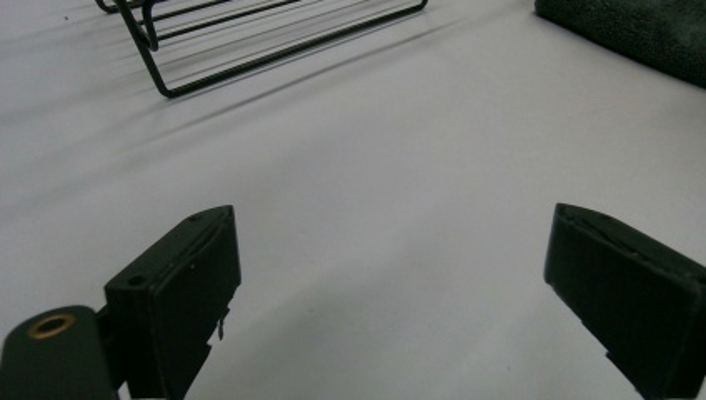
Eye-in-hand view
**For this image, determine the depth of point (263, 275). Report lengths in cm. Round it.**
14 cm

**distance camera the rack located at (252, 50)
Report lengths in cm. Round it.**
23 cm

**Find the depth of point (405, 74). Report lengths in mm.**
225 mm

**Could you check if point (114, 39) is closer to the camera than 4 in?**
no

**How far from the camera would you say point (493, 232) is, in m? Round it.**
0.16 m

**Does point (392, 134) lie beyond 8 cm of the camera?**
yes

